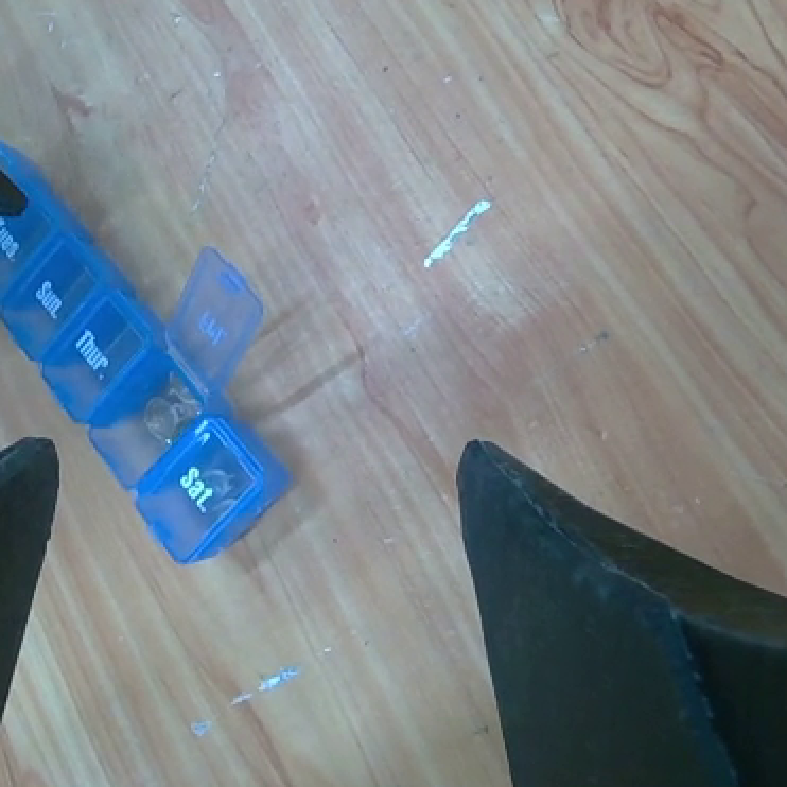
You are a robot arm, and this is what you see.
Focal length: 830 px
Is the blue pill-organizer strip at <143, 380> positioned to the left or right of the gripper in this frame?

left

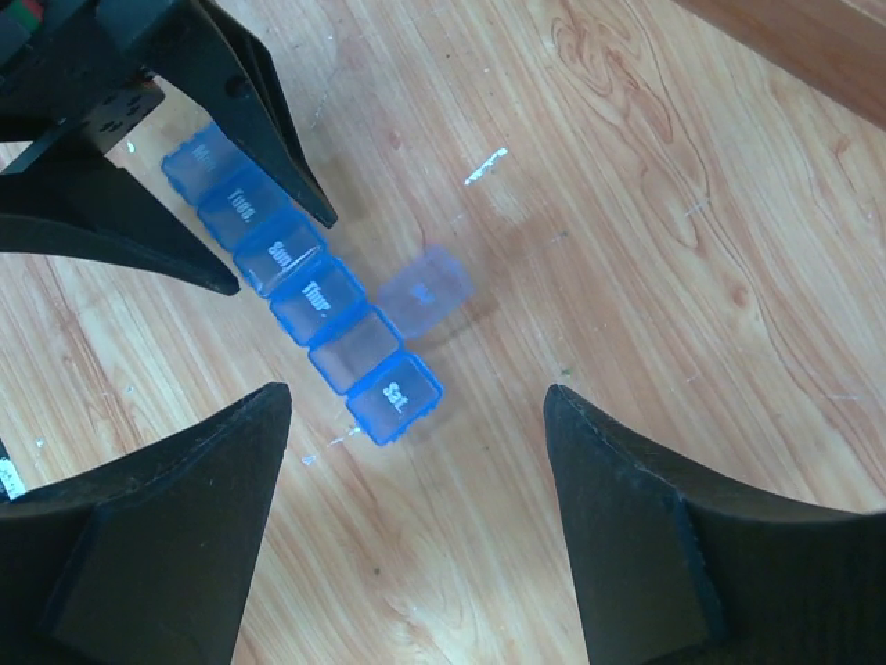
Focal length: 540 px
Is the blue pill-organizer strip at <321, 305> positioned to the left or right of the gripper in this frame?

left

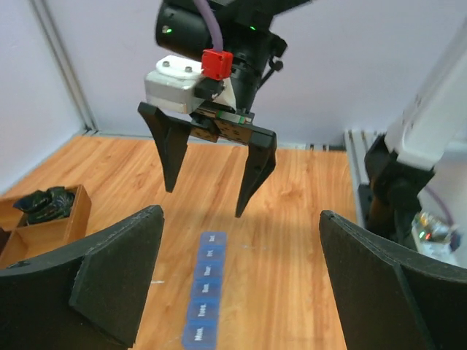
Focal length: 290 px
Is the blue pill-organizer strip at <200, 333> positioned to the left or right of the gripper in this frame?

left

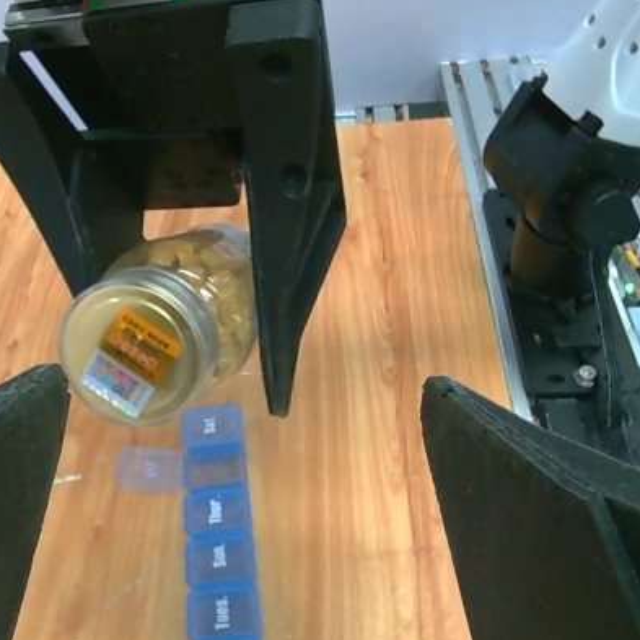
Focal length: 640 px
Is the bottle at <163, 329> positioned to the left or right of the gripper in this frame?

left

